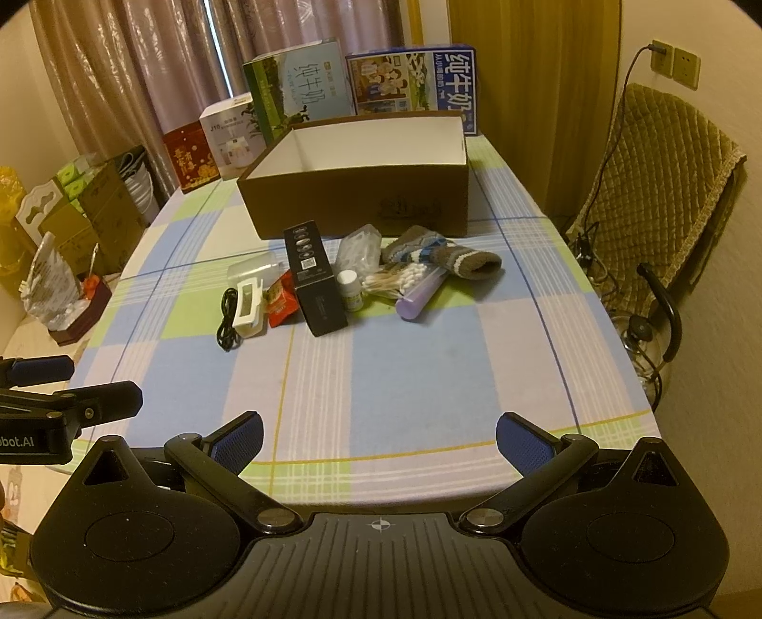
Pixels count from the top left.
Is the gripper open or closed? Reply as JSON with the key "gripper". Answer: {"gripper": "open"}
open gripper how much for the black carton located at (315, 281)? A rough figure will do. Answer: Close to 4 centimeters.
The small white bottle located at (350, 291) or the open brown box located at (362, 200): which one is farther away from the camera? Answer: The open brown box sits farther back.
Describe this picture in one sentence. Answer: A black gripper faces a table with a plaid cloth, where a small group of items including a black box, a red packet and a coiled black cable sits in front of an open brown box, with cartons behind it.
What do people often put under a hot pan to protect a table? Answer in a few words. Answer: A trivet or heatproof mat
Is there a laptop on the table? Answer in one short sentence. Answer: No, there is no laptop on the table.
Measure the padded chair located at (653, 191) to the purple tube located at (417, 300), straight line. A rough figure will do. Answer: Best guess: 73 centimeters.
